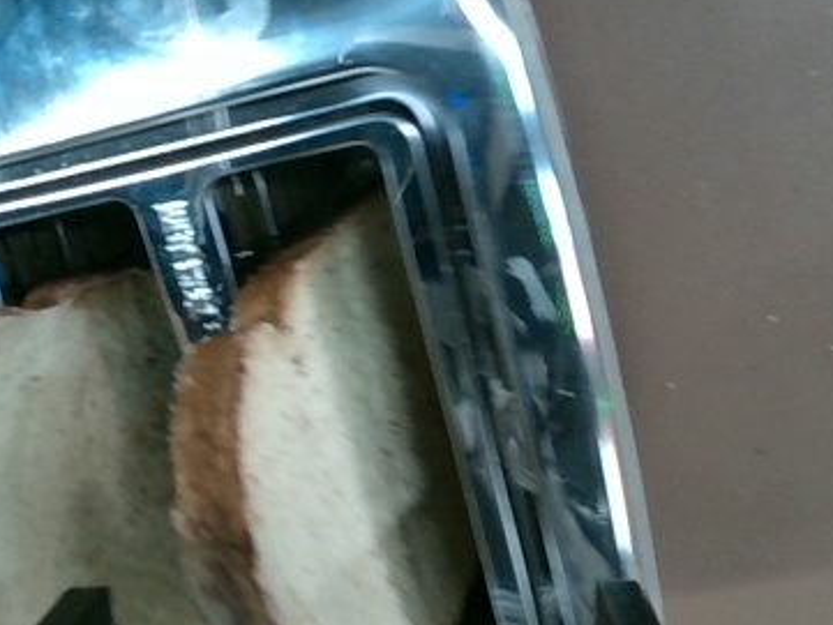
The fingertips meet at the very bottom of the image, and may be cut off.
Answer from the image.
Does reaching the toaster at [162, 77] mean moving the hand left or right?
left

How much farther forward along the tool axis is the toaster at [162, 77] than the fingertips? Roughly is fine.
1cm

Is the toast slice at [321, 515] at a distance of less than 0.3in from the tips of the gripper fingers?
no

